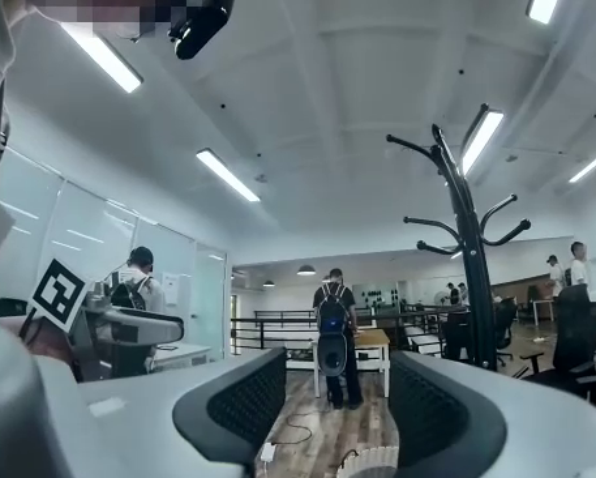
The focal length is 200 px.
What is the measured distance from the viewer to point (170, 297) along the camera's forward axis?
2.73 metres

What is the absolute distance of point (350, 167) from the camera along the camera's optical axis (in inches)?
135.45

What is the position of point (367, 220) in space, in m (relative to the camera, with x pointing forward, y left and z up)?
(3.520, -1.276, 0.370)

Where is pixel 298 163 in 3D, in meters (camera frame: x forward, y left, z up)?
(3.482, 0.025, 1.344)

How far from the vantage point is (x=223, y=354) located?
364.4cm

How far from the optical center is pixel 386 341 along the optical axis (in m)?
2.06

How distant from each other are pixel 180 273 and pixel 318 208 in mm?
2715

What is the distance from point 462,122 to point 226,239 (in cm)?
489.3

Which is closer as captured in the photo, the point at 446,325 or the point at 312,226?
the point at 446,325

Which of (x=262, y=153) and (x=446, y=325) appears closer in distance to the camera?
(x=446, y=325)

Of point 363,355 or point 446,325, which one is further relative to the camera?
point 363,355

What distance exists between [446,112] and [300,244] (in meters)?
3.26

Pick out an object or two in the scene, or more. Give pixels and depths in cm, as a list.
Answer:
- stand (471, 255): 32.5 cm

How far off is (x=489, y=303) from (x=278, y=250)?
3.76 m

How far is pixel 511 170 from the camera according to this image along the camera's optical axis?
223.0 cm

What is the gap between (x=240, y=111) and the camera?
8.302ft

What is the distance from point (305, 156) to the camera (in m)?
3.31

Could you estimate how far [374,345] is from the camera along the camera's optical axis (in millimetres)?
2009
